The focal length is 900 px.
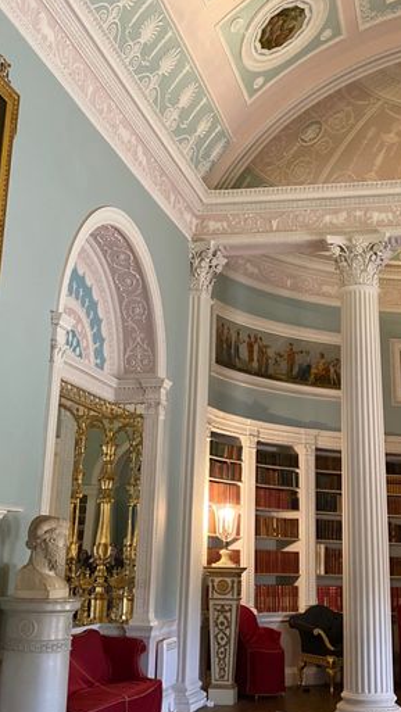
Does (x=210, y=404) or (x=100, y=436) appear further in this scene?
(x=210, y=404)

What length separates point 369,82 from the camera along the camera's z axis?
1264 cm

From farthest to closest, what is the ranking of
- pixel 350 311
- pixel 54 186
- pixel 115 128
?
pixel 350 311 → pixel 115 128 → pixel 54 186

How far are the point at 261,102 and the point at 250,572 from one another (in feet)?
21.0

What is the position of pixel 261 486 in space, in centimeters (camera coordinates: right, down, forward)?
(89, 188, 1330)

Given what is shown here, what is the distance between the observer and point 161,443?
32.2 ft

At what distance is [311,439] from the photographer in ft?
45.4

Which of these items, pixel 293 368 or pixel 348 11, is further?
pixel 293 368

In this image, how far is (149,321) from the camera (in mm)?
9768

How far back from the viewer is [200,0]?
9056mm

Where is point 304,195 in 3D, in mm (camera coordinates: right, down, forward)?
(1237, -1913, 10611)

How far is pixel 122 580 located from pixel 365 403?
3246 millimetres

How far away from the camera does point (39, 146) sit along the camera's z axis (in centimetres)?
701

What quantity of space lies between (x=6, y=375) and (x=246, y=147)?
6508 mm

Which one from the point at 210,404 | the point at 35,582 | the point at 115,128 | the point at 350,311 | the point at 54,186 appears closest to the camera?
the point at 35,582

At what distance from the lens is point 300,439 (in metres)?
13.8

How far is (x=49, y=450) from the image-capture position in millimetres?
7049

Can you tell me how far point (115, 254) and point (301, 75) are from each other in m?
4.20

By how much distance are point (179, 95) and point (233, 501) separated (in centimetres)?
583

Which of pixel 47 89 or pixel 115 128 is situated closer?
pixel 47 89

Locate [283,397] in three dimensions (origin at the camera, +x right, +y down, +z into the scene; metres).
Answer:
(1.27, 0.63, 13.86)

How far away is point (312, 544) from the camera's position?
1351cm

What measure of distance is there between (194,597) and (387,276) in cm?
677
